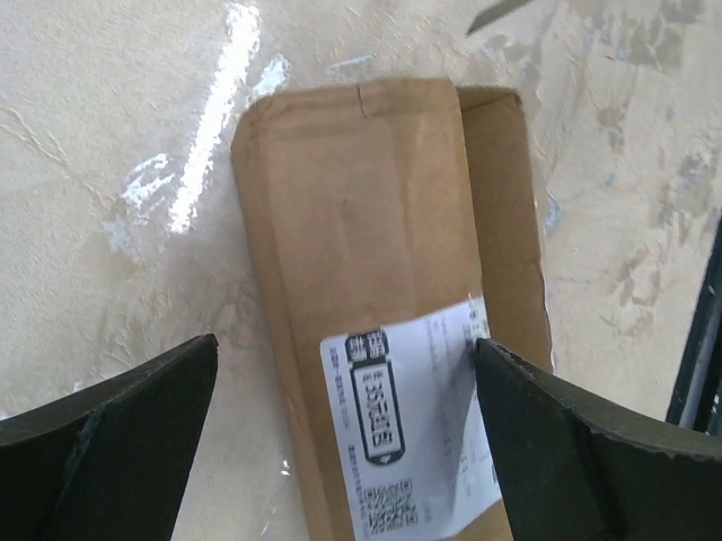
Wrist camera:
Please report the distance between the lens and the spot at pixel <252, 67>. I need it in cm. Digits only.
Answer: 19.4
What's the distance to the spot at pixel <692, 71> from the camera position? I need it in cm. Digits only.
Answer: 28.7
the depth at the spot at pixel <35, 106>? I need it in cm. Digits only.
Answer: 16.8
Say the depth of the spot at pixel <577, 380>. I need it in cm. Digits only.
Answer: 26.9
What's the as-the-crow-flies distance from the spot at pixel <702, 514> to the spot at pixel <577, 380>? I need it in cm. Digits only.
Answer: 23.7
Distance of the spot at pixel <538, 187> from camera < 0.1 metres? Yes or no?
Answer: No.
